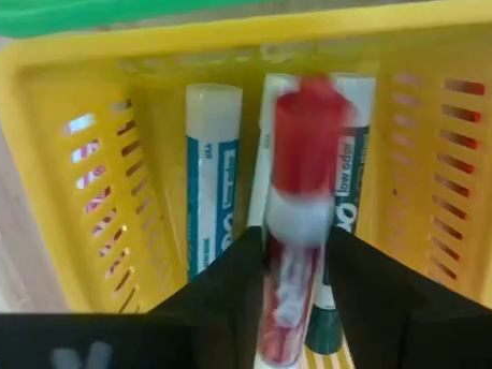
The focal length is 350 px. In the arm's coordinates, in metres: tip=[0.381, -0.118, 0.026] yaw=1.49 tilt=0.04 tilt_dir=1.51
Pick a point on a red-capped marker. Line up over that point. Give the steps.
Red-capped marker: at (294, 197)
Going straight down, the gripper lands at: (294, 237)
Offset right in the picture ≈ -0.004 m
Offset up in the picture ≈ 0.021 m
Picture right, in the arm's axes = (cos(yaw), sin(yaw)) = (cos(1.49), sin(1.49)) = (0.081, 0.997)
Picture up, in the arm's axes = (-sin(yaw), cos(yaw)) = (-0.997, 0.081)
Move = offset right * picture right + offset up * picture up = -0.004 * (0.081, 0.997) + 0.021 * (-0.997, 0.081) = (-0.021, -0.002) m
New position = tip + move = (0.381, -0.118) + (-0.021, -0.002) = (0.360, -0.120) m
Distance to move = sqrt((-0.021)^2 + (-0.002)^2) = 0.021 m
Lined up before the move (within 0.02 m)? 0.021 >= 0.02, so no
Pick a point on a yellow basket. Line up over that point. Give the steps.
Yellow basket: at (46, 187)
Going straight down, the gripper lands at: (294, 237)
Offset right in the picture ≈ -0.060 m
Offset up in the picture ≈ 0.026 m
Picture right, in the arm's axes = (cos(yaw), sin(yaw)) = (cos(1.49), sin(1.49)) = (0.081, 0.997)
Picture up, in the arm's axes = (-sin(yaw), cos(yaw)) = (-0.997, 0.081)
Move = offset right * picture right + offset up * picture up = -0.060 * (0.081, 0.997) + 0.026 * (-0.997, 0.081) = (-0.031, -0.058) m
New position = tip + move = (0.381, -0.118) + (-0.031, -0.058) = (0.350, -0.176) m
Distance to move = sqrt((-0.031)^2 + (-0.058)^2) = 0.066 m
Lined up before the move (within 0.02 m)? 0.066 >= 0.02, so no
